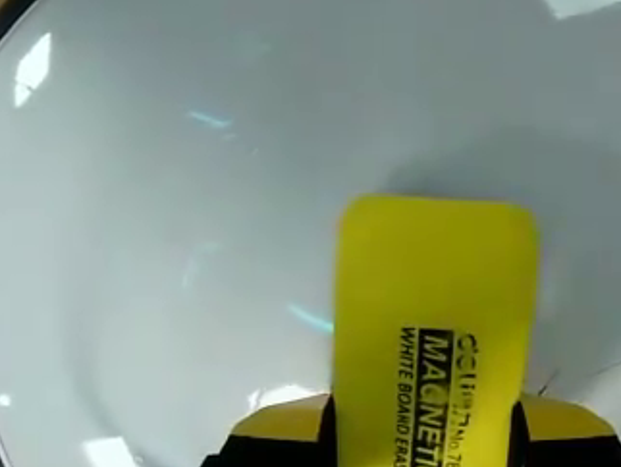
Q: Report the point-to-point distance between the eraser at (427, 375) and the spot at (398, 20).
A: It comes to 116 mm.
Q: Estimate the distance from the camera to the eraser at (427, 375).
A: The camera is 91 mm from the eraser at (427, 375).
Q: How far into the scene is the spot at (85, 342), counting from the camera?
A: Maybe 165 mm.
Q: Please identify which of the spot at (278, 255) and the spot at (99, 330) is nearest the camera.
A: the spot at (278, 255)
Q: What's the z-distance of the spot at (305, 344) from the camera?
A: Looks like 131 mm.
